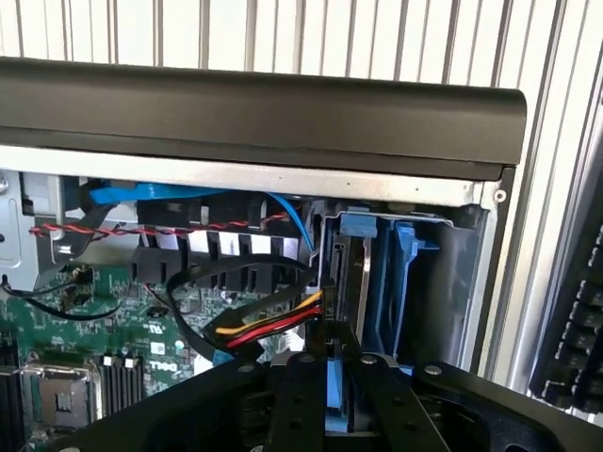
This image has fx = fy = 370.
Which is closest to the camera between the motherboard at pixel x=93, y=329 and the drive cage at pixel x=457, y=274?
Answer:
The drive cage is closer.
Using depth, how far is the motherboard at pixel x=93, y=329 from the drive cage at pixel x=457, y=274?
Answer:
About 32.1 centimetres.
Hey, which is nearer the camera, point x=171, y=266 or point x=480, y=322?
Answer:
Looks like point x=480, y=322.
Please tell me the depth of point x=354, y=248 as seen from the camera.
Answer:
Somewhere near 17.6 centimetres.
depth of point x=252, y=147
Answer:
15.1 centimetres, roughly.
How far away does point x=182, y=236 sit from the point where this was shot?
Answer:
It's about 23.9 centimetres away.
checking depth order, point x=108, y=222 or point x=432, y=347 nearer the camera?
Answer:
Pretty sure it's point x=432, y=347.
